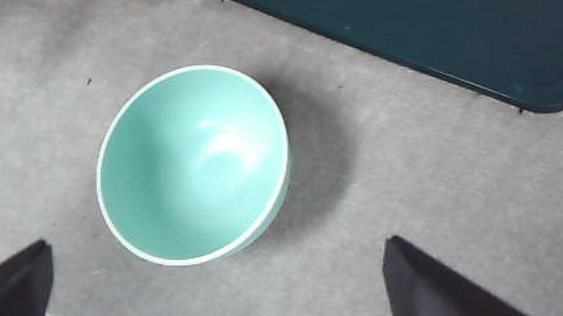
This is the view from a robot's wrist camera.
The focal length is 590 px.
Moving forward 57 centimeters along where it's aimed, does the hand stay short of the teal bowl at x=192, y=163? No.
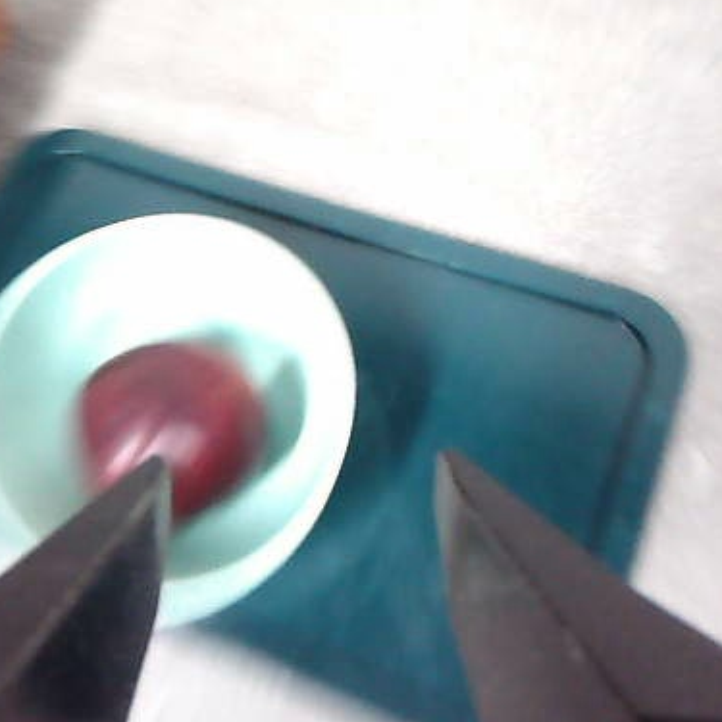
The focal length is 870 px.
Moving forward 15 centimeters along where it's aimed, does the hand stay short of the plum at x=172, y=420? No.
